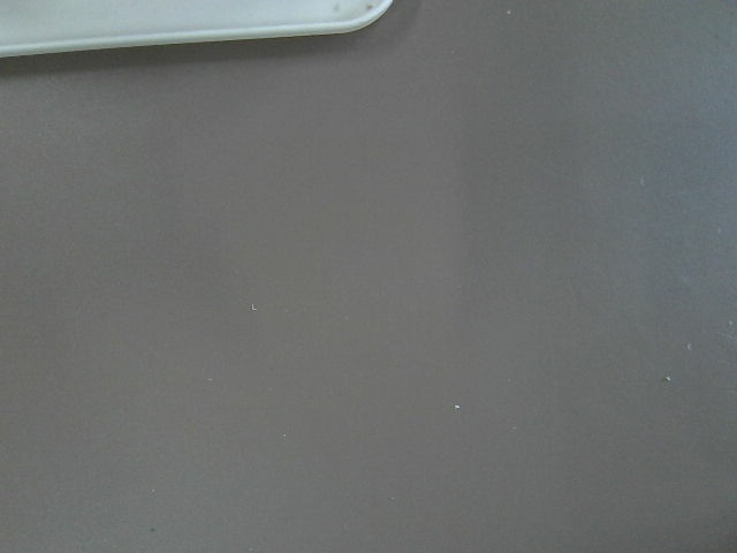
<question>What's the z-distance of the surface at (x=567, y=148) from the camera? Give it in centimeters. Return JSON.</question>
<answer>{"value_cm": 27.8}</answer>
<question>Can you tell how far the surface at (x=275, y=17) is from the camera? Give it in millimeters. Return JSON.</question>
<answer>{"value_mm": 276}</answer>
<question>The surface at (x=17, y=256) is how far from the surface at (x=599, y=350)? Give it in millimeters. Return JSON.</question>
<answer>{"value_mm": 301}</answer>
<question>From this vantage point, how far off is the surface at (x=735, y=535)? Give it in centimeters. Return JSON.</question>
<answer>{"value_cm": 26.8}</answer>
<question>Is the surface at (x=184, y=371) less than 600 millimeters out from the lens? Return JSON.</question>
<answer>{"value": true}</answer>
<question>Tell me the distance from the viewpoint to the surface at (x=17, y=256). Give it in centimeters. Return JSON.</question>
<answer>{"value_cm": 27.3}</answer>
